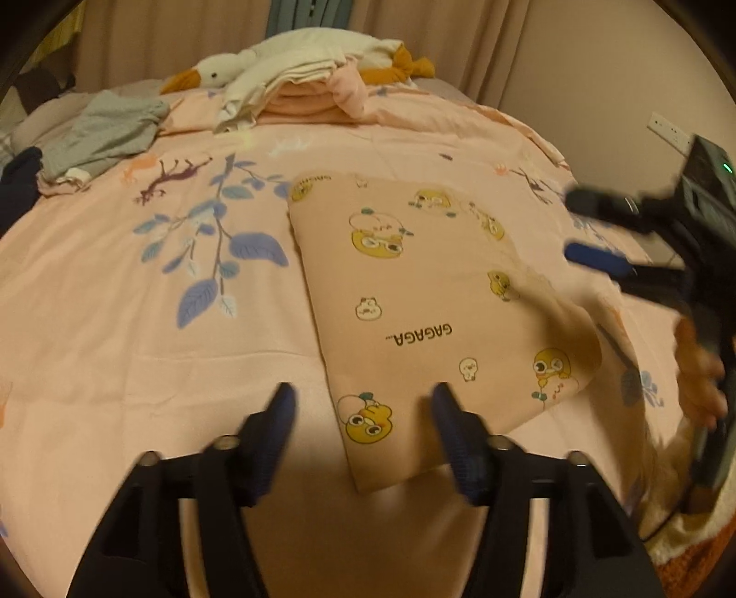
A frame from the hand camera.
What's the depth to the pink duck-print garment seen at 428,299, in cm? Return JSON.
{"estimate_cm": 15.4}
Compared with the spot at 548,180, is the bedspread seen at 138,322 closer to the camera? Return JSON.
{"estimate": true}
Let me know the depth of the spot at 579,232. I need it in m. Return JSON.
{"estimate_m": 0.352}
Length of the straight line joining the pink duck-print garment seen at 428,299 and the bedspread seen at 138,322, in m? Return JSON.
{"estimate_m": 0.180}
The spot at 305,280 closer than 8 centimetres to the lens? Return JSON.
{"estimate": false}
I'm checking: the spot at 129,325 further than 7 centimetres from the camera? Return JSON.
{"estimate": true}
